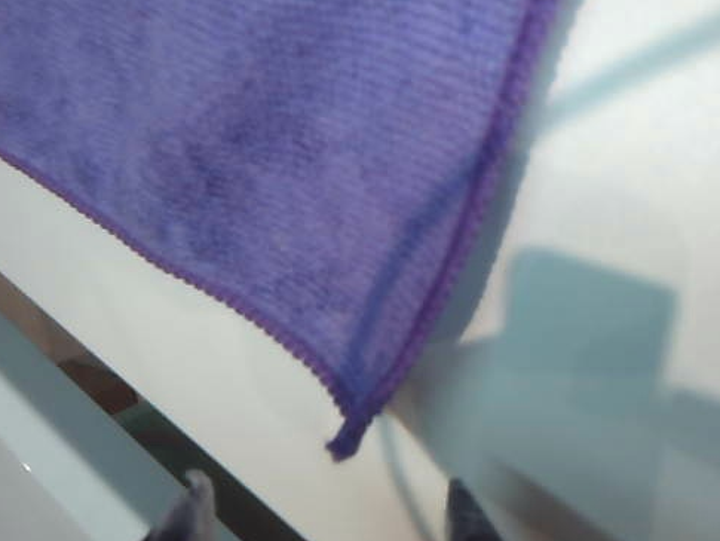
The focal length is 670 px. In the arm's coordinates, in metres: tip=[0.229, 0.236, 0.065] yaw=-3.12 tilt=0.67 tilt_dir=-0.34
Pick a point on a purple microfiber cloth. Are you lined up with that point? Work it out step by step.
Purple microfiber cloth: at (263, 69)
Going straight down, the gripper lands at: (462, 381)
Offset right in the picture ≈ -0.037 m
Offset up in the picture ≈ 0.053 m
Picture right, in the arm's axes = (cos(yaw), sin(yaw)) = (cos(-3.12), sin(-3.12)) = (-1.000, -0.022)
Picture up, in the arm's axes = (-sin(yaw), cos(yaw)) = (0.022, -1.000)
Move = offset right * picture right + offset up * picture up = -0.037 * (-1.000, -0.022) + 0.053 * (0.022, -1.000) = (0.038, -0.052) m
New position = tip + move = (0.229, 0.236) + (0.038, -0.052) = (0.267, 0.184) m
Length of the move = sqrt(0.038^2 + (-0.052)^2) = 0.064 m
Lined up (within 0.02 m)? 0.064 >= 0.02, so no
